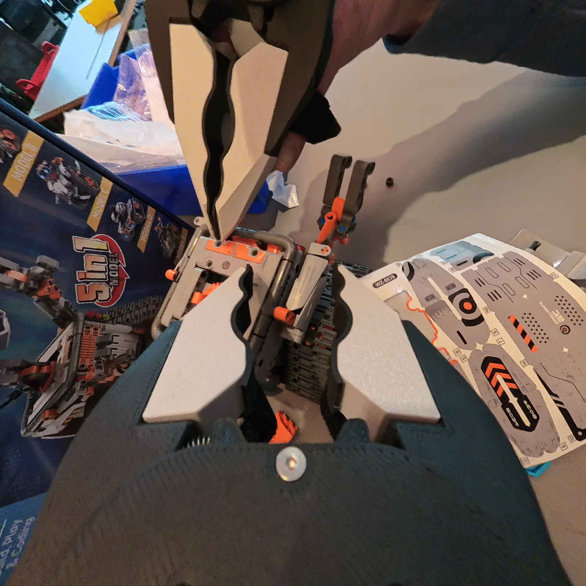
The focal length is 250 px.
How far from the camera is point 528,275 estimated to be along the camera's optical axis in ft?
0.602

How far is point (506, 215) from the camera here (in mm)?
222

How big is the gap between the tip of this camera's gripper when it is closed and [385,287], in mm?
85

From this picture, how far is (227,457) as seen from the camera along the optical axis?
5.0cm

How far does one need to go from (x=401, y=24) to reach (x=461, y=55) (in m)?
0.058

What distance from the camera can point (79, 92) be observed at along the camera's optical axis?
1.556m

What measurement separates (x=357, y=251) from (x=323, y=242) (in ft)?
0.320

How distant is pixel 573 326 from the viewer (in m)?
0.170

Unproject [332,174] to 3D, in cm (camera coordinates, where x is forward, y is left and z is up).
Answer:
(16.7, -2.7, 8.1)

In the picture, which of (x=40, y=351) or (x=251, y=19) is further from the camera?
(x=40, y=351)

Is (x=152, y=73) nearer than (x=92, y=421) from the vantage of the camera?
No

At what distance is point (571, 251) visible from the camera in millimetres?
199

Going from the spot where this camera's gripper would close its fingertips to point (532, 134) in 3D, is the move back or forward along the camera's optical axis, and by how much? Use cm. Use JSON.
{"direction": "forward", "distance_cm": 8.2}

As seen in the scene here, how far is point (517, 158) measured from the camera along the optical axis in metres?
0.232

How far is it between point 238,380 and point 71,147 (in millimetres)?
243

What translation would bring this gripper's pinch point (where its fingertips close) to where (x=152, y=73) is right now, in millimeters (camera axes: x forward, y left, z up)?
(153, 175, 256)

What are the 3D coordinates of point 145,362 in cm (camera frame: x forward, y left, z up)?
(7.5, 4.5, -2.1)

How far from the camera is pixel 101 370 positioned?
21.5 centimetres

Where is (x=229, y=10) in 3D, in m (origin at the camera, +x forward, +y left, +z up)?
(0.114, 0.030, 0.131)

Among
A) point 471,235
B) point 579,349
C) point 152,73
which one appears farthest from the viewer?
point 152,73

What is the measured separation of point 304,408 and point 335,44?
262mm

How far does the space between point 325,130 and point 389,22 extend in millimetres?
69

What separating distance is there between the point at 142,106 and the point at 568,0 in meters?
0.456

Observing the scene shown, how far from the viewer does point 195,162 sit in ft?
0.459

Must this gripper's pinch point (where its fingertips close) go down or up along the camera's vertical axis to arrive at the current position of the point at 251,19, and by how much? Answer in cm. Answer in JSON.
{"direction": "up", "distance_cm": 10.2}

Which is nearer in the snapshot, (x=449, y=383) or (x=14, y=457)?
(x=449, y=383)

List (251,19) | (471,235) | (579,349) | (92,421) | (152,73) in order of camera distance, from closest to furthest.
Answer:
(92,421), (251,19), (579,349), (471,235), (152,73)
